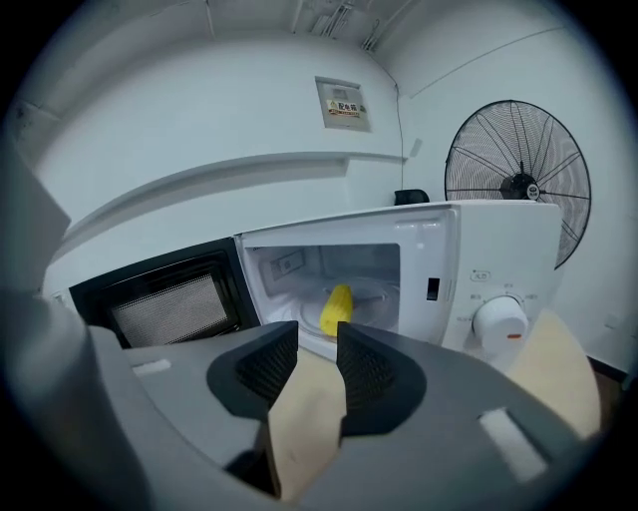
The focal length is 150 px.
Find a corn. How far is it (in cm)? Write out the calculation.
Location: (337, 309)
Opposite edges: (326, 304), (351, 317)
Apparent size = √((351 − 326)² + (317 − 304)²) = 28 px
Real size ≈ 4.7 cm
Distance = focal length × real size / apparent size = 150 × 4.7 / 28 = 25.2 cm
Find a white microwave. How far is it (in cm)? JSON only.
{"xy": [457, 275], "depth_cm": 8.3}
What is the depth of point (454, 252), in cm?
8.6
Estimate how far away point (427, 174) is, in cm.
112.7
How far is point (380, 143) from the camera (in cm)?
112.2
